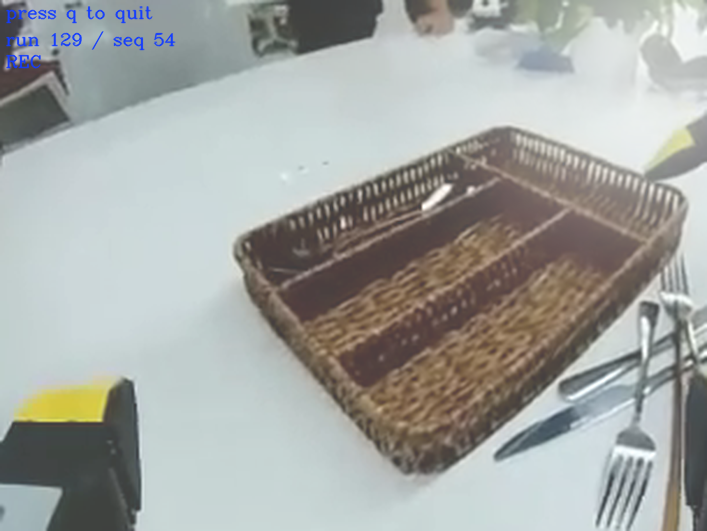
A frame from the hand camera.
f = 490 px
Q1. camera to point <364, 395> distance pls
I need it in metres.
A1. 0.28

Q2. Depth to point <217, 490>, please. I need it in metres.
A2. 0.27

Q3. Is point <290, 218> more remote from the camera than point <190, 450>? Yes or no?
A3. Yes.

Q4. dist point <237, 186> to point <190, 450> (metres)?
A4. 0.38

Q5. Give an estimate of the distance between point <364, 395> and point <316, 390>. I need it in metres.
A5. 0.07

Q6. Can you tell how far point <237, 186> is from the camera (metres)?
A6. 0.61

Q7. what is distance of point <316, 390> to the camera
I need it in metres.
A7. 0.34

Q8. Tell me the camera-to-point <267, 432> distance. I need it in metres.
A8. 0.31

